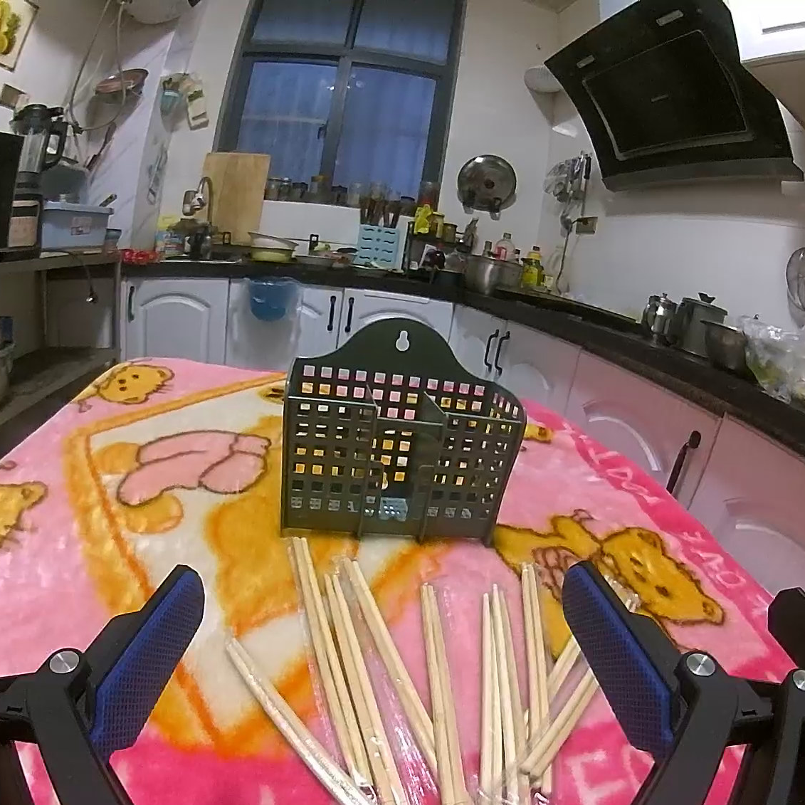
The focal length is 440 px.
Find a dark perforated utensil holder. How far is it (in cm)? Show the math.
Pixel: (386, 441)
Opposite edges: (284, 420), (522, 436)
Size in the image = √((522 - 284)² + (436 - 420)²) = 239 px
True size ≈ 17.6 cm
Distance = focal length · true size / size in the image = 440 · 17.6 / 239 = 32.4 cm
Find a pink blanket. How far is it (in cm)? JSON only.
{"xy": [156, 470], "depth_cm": 38.2}
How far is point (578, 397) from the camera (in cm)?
80.7
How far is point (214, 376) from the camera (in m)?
0.685
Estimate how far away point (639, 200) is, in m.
1.203
